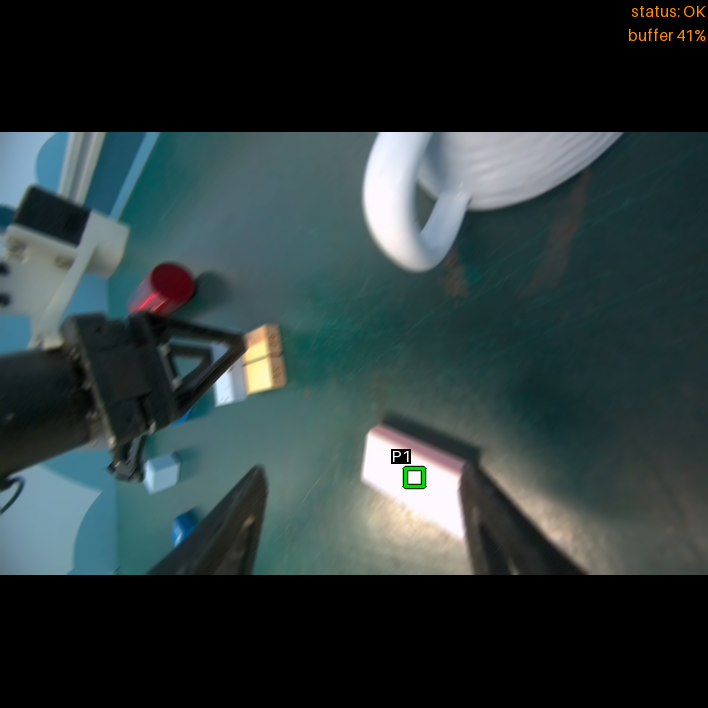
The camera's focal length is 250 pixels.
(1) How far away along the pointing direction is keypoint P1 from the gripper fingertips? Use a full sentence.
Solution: Along where the gripper points, the separation between its tips and keypoint P1 is 2.5cm.
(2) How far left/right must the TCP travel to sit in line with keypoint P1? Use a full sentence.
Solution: The lateral shift required before the jaws line up with keypoint P1 is 3.3cm right.
